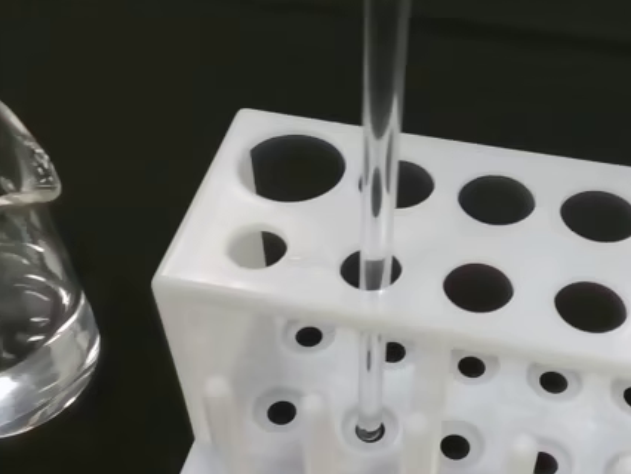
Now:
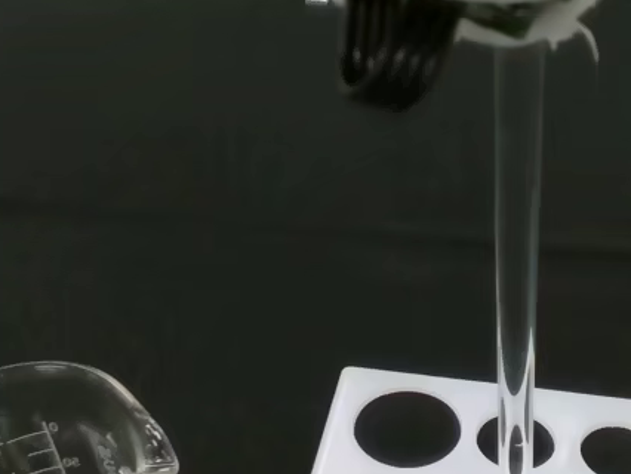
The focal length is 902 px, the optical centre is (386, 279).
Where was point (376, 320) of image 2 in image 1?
[315, 91]
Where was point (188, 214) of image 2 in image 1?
out of view
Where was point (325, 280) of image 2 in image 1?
[267, 50]
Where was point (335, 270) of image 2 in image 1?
[279, 40]
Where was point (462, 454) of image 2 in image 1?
[342, 193]
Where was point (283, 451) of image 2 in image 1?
hidden
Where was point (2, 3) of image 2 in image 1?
out of view
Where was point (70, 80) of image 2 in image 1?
out of view
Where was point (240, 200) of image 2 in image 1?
out of view
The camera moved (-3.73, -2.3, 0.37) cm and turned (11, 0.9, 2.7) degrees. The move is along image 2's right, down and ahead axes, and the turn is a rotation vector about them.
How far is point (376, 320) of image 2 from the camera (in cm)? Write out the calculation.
Match in image 1: (315, 91)
Lens distortion: small
Corrected for the turn = (315, 91) rotated by (-11, -0.9, -2.7) degrees = (298, 270)
Shift in x = 298 - 376 = -78 px
Pixels from centre = 298 - 386 = -88 px
Depth = (focal length * move right - pixels from centre * move ahead) / shift = (902 * (-3.73) - (-88) * 0.37) / (-78) = (-3364.46 - (-32.56)) / (-78) = -3331.9 / (-78) = 42.7 cm
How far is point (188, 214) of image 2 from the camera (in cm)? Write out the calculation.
Match in image 1: out of view, so can't triangulate
Depth ~ 49.1 cm
